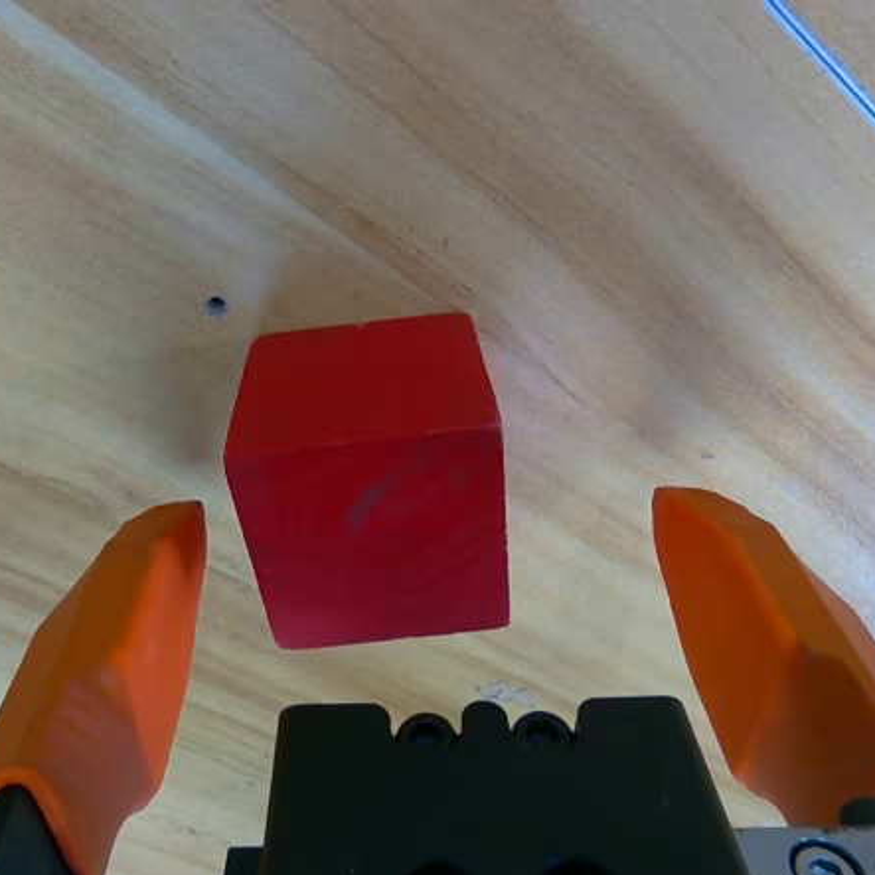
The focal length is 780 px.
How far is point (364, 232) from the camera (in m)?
0.133
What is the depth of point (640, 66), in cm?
11.9
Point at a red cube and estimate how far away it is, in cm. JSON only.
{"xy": [370, 477], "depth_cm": 11.0}
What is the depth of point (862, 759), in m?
0.086
